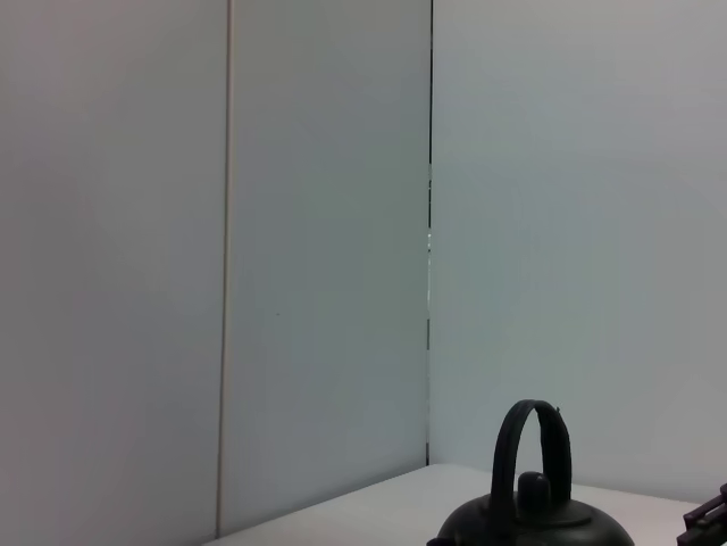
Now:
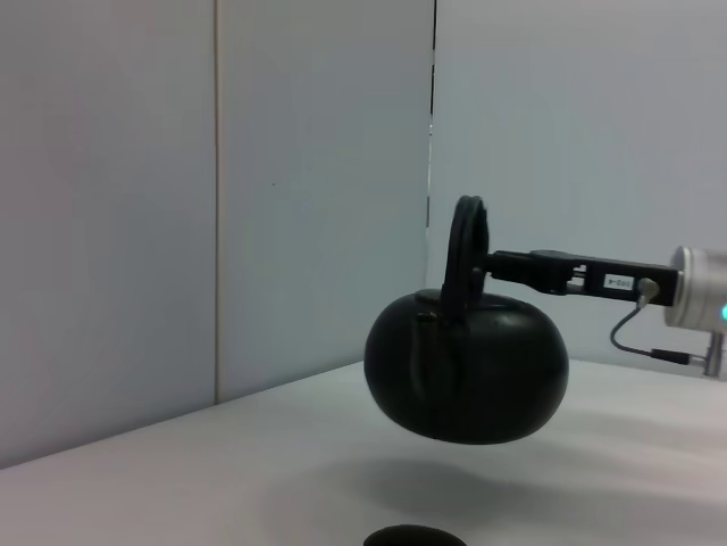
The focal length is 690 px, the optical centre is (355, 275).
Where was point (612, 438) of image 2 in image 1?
out of view
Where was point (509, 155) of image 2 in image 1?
[504, 275]
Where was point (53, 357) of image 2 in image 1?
[58, 495]
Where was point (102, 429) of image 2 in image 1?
out of view
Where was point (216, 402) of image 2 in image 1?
[218, 534]
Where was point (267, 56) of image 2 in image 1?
[272, 193]
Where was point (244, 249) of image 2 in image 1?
[248, 376]
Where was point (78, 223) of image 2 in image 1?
[89, 360]
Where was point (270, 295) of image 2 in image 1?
[273, 420]
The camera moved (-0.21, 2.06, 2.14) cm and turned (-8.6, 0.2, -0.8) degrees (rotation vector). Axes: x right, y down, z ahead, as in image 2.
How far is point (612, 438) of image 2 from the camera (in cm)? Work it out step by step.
In image 1: out of view, so can't triangulate
Estimated depth ≈ 58.4 cm
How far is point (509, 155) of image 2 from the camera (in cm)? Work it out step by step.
In image 1: (504, 275)
Lens distortion: small
With the camera's turn undone = (504, 275) rotated by (8.6, -0.2, 0.8) degrees = (504, 173)
Shift in y = 173 − 155 = 18 px
Pixels from centre = 173 − 275 = -102 px
Depth = (focal length × move down − pixels from centre × move ahead) ÷ shift = (690 × 2.06 − (-102) × 2.14) ÷ 18 = (1421.4 − (-218.28)) ÷ 18 = 1639.68 ÷ 18 = 91.1 cm
